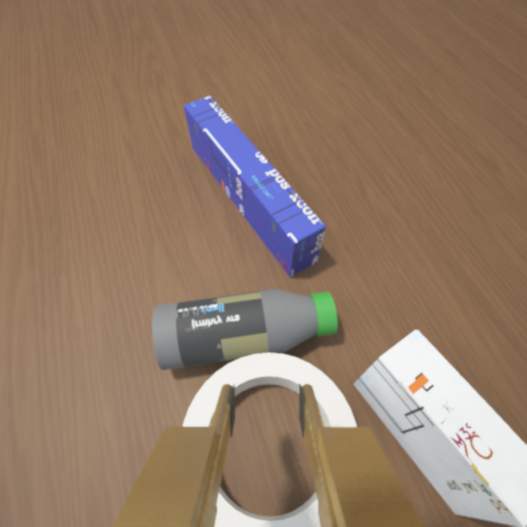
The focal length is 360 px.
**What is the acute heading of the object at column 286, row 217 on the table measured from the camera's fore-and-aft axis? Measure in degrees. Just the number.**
32

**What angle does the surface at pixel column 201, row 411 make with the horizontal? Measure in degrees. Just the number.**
0

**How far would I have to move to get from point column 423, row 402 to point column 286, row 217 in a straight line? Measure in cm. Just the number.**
14.6

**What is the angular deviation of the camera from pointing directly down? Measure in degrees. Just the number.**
31

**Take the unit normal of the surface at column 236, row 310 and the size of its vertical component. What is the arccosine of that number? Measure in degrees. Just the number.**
7

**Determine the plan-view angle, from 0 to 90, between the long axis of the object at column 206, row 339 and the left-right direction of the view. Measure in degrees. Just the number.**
9

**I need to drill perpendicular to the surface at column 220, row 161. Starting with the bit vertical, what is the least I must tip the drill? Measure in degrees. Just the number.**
89

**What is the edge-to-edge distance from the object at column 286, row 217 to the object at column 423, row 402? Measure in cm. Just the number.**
9.3

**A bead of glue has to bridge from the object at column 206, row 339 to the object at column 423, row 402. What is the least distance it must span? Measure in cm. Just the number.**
3.2

